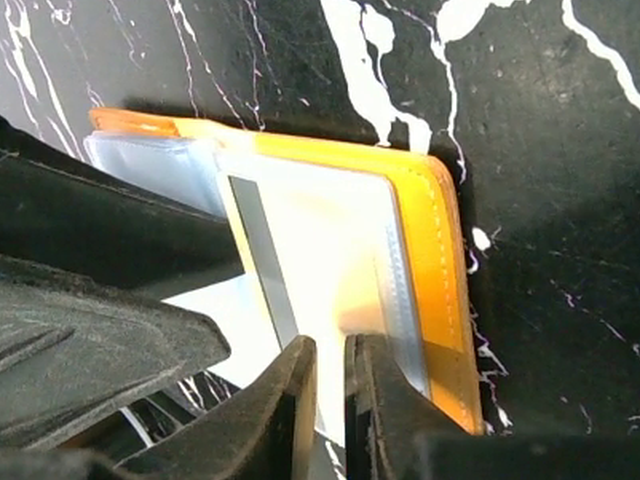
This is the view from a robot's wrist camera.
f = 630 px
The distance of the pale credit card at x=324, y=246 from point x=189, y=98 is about 6.6 cm.
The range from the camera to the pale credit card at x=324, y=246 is 14.8 cm.
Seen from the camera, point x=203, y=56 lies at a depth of 16.6 cm.
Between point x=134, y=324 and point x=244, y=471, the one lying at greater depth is point x=134, y=324.
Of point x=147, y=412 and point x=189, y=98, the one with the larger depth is point x=147, y=412.
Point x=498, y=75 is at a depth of 10.0 cm.
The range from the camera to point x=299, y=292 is 16.6 cm.
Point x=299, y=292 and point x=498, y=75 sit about 8.5 cm from each other.
